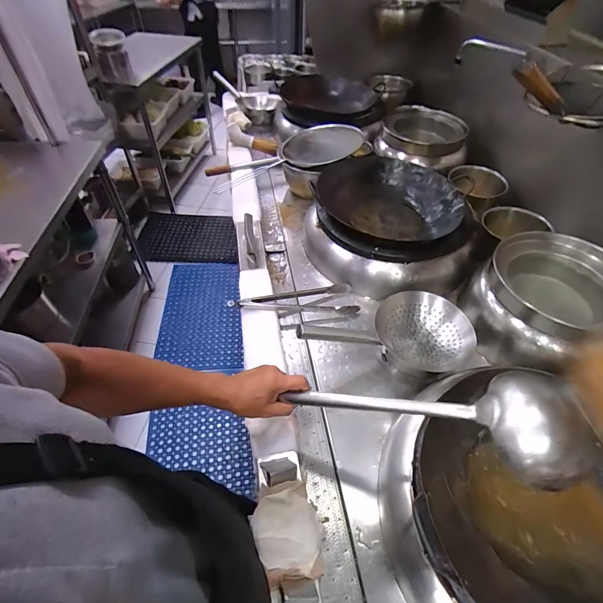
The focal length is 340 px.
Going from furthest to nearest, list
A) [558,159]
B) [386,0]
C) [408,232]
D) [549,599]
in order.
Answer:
[386,0]
[558,159]
[408,232]
[549,599]

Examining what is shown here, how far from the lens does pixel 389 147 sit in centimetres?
135.4

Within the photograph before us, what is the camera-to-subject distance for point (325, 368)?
0.857 metres

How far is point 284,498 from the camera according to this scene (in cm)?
60.8

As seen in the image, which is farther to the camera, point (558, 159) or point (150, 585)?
point (558, 159)

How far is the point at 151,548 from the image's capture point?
0.219 meters

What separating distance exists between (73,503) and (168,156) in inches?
111.52

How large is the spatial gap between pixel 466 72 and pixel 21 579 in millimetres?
1606

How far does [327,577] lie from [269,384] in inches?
14.37

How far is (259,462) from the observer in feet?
2.137

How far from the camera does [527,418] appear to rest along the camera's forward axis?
427 mm

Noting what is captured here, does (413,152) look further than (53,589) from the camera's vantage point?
Yes

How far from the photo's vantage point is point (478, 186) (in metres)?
1.243

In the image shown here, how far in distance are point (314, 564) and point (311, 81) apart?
1.940 m

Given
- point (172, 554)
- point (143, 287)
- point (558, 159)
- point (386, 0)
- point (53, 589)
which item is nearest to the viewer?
point (53, 589)

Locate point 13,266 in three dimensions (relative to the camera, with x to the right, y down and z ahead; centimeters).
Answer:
(-79.8, -9.6, 94.8)

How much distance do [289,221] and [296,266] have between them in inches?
8.43

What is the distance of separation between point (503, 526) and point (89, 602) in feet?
2.113

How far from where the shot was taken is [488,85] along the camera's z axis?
1.237 metres

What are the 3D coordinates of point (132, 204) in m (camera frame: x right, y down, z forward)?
(-1.258, -0.723, 2.548)

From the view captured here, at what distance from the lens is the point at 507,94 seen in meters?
1.236

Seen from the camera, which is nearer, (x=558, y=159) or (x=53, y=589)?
(x=53, y=589)

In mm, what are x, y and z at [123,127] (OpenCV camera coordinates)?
(-1095, -1071, 2105)
